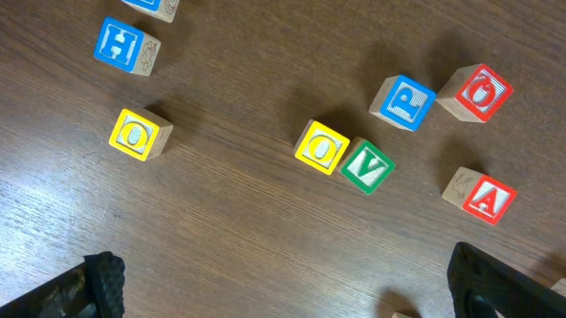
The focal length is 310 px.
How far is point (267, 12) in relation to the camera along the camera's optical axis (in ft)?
0.78

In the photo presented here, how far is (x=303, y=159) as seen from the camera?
22.6 cm

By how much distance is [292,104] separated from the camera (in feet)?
0.82

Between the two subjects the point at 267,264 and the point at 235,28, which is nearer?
the point at 235,28

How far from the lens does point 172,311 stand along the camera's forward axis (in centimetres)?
28.3

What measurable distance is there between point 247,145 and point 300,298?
0.14m

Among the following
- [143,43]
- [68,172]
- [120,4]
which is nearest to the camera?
[143,43]

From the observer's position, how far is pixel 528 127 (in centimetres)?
24.9

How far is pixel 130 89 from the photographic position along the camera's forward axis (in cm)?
24.9

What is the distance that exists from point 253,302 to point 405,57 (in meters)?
0.24

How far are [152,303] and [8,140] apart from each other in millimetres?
189

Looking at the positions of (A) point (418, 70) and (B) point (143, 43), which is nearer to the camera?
(B) point (143, 43)

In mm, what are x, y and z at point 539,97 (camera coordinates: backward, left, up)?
(-245, -202, 48)

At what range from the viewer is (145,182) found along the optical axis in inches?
10.32

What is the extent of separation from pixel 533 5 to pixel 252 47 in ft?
0.70

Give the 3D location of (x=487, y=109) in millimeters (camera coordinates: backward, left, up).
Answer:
(-218, -142, 35)

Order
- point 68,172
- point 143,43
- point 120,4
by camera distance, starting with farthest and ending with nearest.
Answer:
point 68,172 → point 120,4 → point 143,43

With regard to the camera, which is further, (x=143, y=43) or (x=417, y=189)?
(x=417, y=189)

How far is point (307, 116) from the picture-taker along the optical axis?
0.25 metres

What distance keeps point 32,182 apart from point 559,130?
441 mm

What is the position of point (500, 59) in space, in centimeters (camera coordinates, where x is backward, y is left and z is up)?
(-24.1, -16.8, 7.7)

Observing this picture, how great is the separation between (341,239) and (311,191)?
5.0 cm

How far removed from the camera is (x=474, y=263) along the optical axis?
0.08 metres
